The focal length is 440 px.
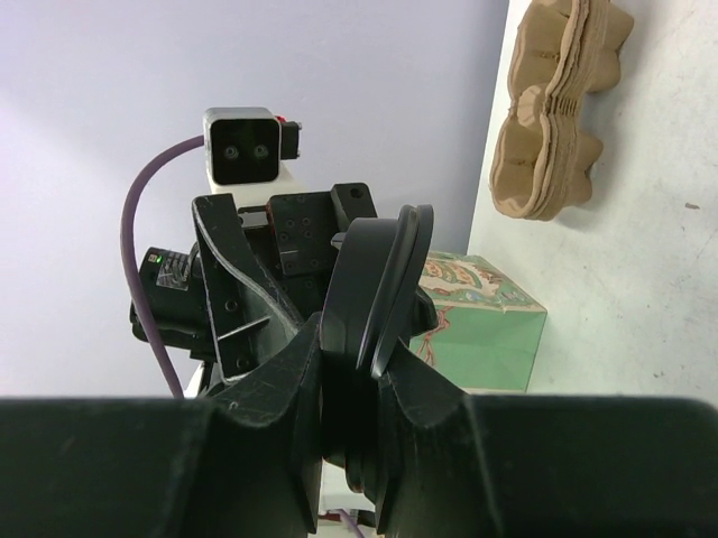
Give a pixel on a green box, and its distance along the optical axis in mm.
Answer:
[482, 319], 489 mm

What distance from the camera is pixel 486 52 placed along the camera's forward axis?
68.9cm

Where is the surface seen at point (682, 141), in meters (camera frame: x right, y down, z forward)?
(0.248, -0.096, 0.332)

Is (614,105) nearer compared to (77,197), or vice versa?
(614,105)

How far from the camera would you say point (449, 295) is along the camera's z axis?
501mm

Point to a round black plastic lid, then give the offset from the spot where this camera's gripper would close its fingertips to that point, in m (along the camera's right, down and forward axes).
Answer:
[384, 280], offset (0.010, -0.015, -0.042)

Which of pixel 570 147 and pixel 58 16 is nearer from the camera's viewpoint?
pixel 570 147

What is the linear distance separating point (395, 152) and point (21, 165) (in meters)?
0.58

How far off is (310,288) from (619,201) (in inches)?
12.10

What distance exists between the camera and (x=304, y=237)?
0.26 metres

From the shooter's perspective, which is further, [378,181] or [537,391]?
[378,181]

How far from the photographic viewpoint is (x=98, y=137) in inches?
26.18

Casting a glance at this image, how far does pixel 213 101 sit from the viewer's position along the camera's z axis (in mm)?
668

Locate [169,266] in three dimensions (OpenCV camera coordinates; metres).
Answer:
(-0.126, -0.001, 0.298)

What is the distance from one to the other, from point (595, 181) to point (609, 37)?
0.414 ft

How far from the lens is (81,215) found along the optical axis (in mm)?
698

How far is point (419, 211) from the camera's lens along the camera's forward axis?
0.400ft

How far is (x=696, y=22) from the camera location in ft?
1.08

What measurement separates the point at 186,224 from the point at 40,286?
10.66 inches
